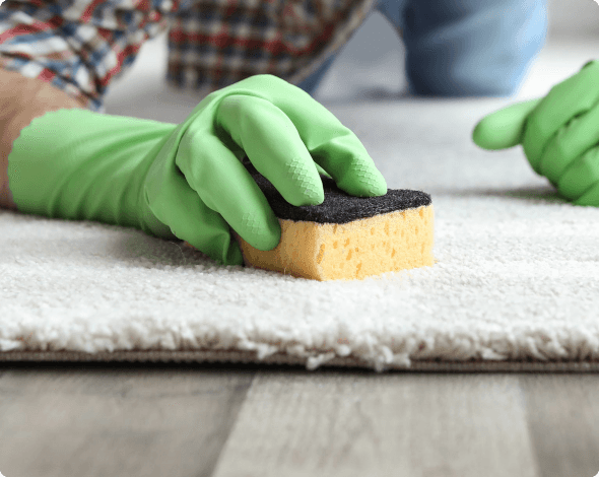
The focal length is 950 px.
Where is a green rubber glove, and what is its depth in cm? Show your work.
Location: (191, 166)
Opposite edges: (11, 176), (368, 154)
Span in pixels = sqrt((368 - 11)^2 + (176 - 154)^2) = 358 px
True span ≈ 20.7 cm
Distance = focal length * true span / span in pixels = 950 * 20.7 / 358 = 54.9 cm
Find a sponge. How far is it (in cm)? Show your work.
Location: (347, 234)
Opposite edges: (236, 239), (433, 228)
Span in pixels = sqrt((433 - 236)^2 + (239 - 228)^2) = 197 px
True span ≈ 10.7 cm
Distance = focal length * true span / span in pixels = 950 * 10.7 / 197 = 51.6 cm
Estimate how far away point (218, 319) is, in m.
0.45
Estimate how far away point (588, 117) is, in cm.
69.6
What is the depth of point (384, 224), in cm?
51.8
